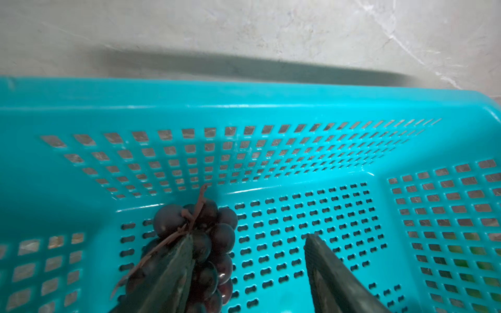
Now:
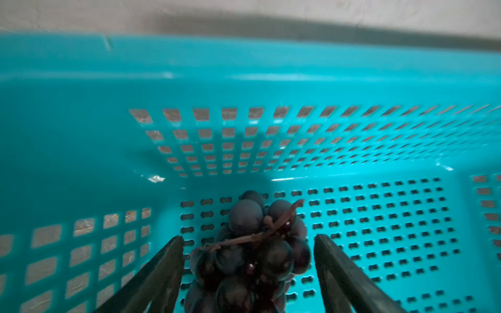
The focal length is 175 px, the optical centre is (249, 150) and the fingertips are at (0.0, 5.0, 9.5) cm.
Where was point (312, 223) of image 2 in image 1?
[255, 233]
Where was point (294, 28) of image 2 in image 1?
[229, 62]
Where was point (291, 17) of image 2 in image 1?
[224, 53]
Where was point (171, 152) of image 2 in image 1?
[98, 174]
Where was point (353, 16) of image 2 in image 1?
[273, 54]
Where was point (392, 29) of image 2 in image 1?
[307, 63]
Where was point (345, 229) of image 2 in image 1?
[286, 236]
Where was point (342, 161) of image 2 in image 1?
[286, 172]
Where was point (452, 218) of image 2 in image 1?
[378, 216]
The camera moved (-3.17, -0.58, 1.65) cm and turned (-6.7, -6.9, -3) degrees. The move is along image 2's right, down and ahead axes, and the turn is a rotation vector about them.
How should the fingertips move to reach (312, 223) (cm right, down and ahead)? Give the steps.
Same point in image 1: (255, 233)
Lens distortion: small
Without the rotation = (255, 233) rotated by (6.7, 6.9, 3) degrees = (272, 211)
Parallax in x = 272 − 312 = -40 px
Pixels from centre = 272 − 249 = 23 px
Depth = (focal length × move right − pixels from centre × move ahead) ÷ parallax = (175 × (-3.17) − 23 × 1.65) ÷ (-40) = (-554.75 − 37.95) ÷ (-40) = -592.7 ÷ (-40) = 14.8 cm
Right of the camera ≈ 5.3 cm
Down from the camera ≈ 5.9 cm
From the fingertips = (right, down, depth) − fingertips = (5.3, 5.9, 14.8) − (0.0, 5.0, 9.5) = (5.3, 0.9, 5.3) cm
Between the fingers? no
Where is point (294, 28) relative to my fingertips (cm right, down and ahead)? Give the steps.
Same point in image 1: (229, 62)
Lens distortion: small
Without the rotation = (229, 62) rotated by (6.7, 6.9, 3) degrees = (255, 35)
Parallax in x = 255 − 294 = -39 px
Pixels from centre = 255 − 249 = 6 px
Depth = (focal length × move right − pixels from centre × move ahead) ÷ parallax = (175 × (-3.17) − 6 × 1.65) ÷ (-39) = (-554.75 − 9.9) ÷ (-39) = -564.65 ÷ (-39) = 14.5 cm
Right of the camera ≈ 3.7 cm
Down from the camera ≈ -9.4 cm
From the fingertips = (right, down, depth) − fingertips = (3.7, -9.4, 14.5) − (0.0, 5.0, 9.5) = (3.7, -14.4, 5.0) cm
Between the fingers? no
